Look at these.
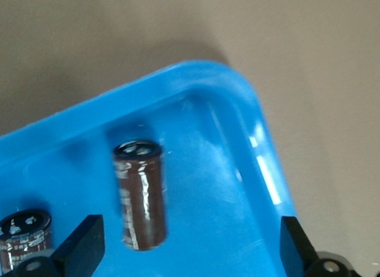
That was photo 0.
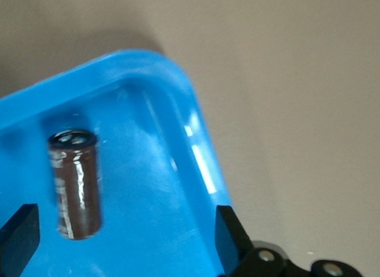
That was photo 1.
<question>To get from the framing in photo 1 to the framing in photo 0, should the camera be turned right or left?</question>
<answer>left</answer>
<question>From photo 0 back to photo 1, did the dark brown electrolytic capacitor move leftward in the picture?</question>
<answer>yes</answer>
